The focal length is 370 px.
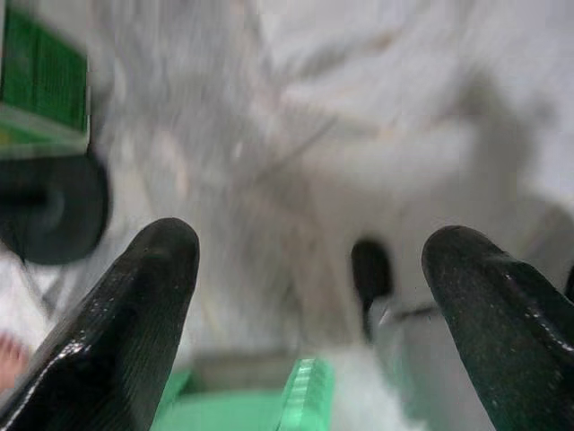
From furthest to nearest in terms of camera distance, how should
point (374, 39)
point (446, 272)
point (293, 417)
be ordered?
point (374, 39), point (293, 417), point (446, 272)

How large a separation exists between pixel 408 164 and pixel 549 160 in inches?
9.05

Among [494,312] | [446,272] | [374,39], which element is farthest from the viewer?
[374,39]

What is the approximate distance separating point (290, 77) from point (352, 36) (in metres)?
0.130

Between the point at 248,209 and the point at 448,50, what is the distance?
17.64 inches

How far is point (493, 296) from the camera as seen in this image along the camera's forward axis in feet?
0.235

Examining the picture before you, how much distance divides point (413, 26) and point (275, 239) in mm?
446

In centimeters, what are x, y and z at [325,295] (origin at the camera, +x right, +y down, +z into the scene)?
(6.5, 15.4, 69.0)

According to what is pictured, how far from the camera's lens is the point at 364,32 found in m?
0.642

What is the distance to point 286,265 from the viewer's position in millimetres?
697

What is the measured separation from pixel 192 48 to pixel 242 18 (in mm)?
112

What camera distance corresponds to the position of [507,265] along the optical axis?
2.89 inches

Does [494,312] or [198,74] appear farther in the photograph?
[198,74]

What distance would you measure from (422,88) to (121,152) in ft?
1.933

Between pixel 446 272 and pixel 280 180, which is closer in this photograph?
pixel 446 272

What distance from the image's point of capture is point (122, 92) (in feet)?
2.409

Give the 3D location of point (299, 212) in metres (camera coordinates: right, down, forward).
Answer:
(0.016, -0.003, 0.686)

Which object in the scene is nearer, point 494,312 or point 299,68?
point 494,312

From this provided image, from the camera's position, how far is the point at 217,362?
737mm

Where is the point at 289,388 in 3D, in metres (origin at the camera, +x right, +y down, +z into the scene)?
(-0.002, 0.293, 0.614)

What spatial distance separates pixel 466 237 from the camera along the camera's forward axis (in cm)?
9.1

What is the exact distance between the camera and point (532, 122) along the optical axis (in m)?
0.614

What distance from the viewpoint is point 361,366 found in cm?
68.8
